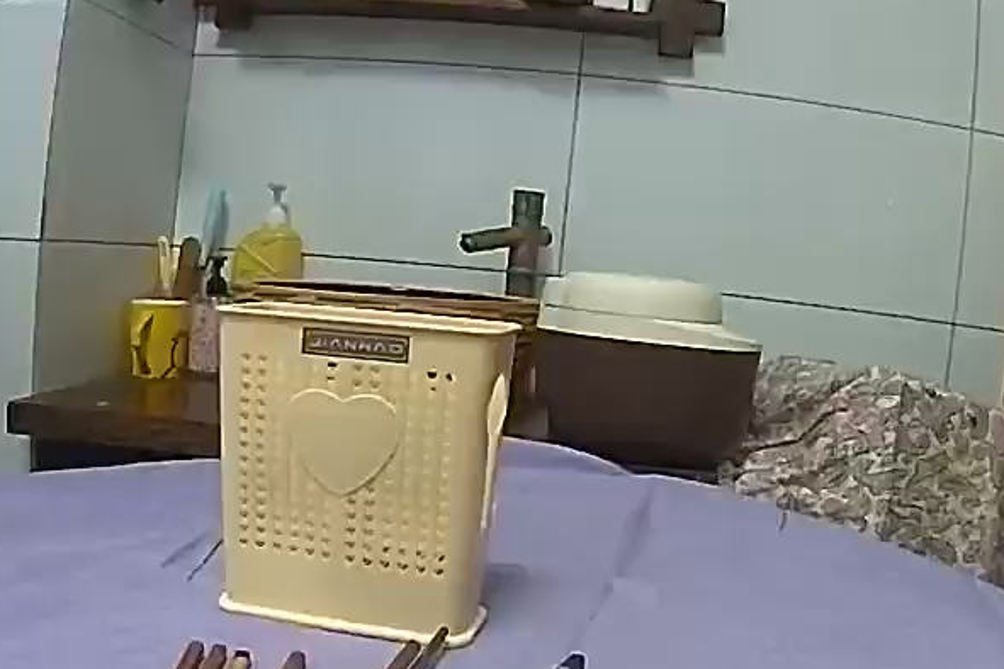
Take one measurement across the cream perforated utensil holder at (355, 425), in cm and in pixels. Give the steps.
True size ≈ 13.6 cm
Edge pixels: (221, 454), (491, 485)
Size in pixels = sqrt((491 - 221)^2 + (485 - 454)^2) = 272 px
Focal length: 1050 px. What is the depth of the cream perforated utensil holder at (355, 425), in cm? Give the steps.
Depth = focal length * true size / size in pixels = 1050 * 13.6 / 272 = 52.5 cm
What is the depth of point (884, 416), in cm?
103.6
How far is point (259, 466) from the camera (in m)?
0.499
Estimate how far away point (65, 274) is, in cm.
118.9
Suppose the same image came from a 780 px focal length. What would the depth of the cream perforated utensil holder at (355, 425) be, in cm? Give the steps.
Depth = focal length * true size / size in pixels = 780 * 13.6 / 272 = 39.0 cm
